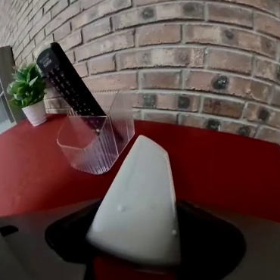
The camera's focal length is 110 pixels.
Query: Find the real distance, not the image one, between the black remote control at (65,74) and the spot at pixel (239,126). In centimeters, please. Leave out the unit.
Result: 40.3
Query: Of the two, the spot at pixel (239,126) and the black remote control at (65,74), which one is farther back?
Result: spot at pixel (239,126)
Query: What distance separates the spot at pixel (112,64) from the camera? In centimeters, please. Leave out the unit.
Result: 31.6
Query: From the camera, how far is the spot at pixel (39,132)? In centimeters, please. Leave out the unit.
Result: 35.5
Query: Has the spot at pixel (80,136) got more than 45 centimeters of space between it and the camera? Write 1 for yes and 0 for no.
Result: 0
